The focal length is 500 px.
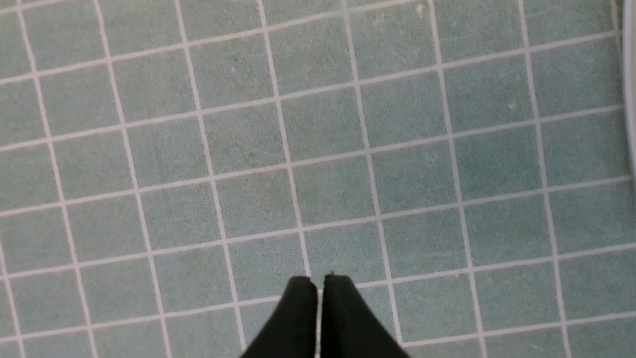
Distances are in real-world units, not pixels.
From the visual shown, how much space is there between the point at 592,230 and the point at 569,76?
0.088m

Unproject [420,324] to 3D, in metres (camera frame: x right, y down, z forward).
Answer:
(0.062, 0.088, 0.303)

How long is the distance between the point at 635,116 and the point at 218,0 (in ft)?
0.776

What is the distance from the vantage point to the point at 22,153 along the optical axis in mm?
307

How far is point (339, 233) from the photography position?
301 millimetres

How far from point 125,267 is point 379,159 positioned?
0.169 metres

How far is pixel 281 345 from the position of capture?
0.083m

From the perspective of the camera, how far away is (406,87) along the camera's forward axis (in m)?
0.291

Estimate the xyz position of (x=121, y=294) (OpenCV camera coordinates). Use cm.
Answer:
(-12.3, 7.2, 31.1)

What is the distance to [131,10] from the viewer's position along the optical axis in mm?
296

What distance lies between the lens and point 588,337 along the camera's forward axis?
299mm

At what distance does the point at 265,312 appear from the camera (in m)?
0.308

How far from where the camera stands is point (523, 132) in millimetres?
289

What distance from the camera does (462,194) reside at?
0.295 metres

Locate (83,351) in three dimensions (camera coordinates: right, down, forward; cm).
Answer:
(-14.8, 11.0, 31.6)

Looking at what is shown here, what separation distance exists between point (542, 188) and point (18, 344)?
336mm

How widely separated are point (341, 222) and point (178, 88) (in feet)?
0.412

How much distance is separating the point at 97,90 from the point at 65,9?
0.051m
